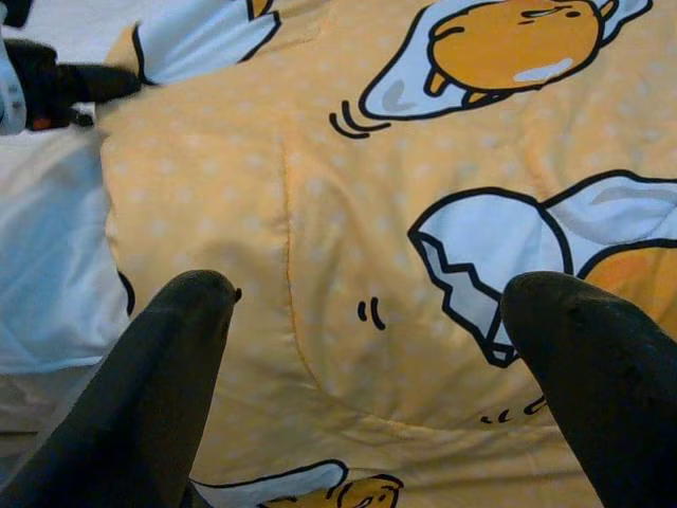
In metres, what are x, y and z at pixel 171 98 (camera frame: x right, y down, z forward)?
(-0.136, -0.127, 0.354)

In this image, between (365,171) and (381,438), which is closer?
(365,171)

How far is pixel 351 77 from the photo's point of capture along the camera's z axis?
1.109ft

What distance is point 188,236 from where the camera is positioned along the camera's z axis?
10.86 inches

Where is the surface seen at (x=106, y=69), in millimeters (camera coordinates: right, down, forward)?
(-188, -150, 348)

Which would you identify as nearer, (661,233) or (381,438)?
(661,233)

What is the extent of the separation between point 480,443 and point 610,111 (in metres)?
0.267

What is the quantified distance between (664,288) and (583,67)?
0.177m

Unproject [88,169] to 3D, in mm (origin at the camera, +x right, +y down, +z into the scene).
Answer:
(-207, -69, 357)

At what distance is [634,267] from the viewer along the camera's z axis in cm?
25.9

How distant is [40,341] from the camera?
0.330 m

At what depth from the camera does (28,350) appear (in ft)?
1.088

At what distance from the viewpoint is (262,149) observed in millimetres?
302

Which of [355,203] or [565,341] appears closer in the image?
[565,341]

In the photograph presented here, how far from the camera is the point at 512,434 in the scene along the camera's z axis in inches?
12.93

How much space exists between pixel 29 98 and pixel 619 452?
14.68 inches

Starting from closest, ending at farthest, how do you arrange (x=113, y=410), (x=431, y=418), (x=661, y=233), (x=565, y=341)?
(x=113, y=410), (x=565, y=341), (x=661, y=233), (x=431, y=418)

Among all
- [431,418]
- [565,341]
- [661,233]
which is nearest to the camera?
[565,341]

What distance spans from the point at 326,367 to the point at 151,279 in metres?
0.132

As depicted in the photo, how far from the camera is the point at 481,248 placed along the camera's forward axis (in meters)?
0.275

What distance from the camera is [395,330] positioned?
282 mm

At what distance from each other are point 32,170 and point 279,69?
0.229m

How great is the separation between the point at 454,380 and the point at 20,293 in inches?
13.06
